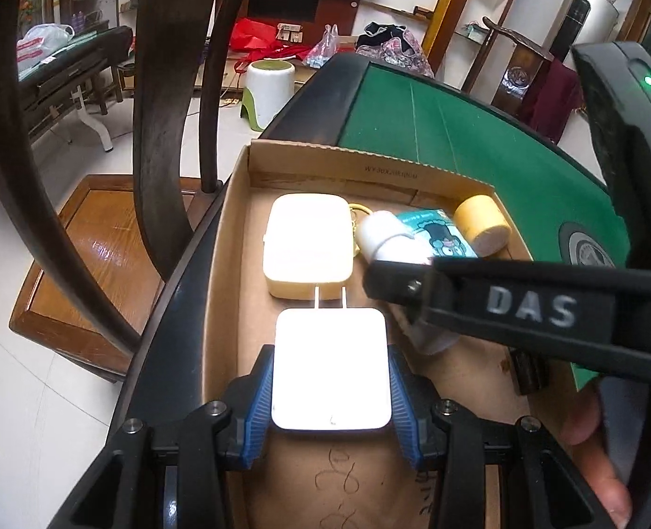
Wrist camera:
The actual distance between pixel column 495, row 142 and pixel column 455, row 175 is close to 282 millimeters.
From the lens, pixel column 221, row 129 is about 1506 millimeters away.
Pixel column 139, row 329 appears at a camera distance of 383 millimeters.
Seen from the camera, pixel column 495, row 142 lies at a depth of 375 millimeters.
Pixel column 455, row 175 lies at roughly 195 millimeters from the camera.
In this image, the depth of pixel column 396, row 373 is roughly 97 millimeters.
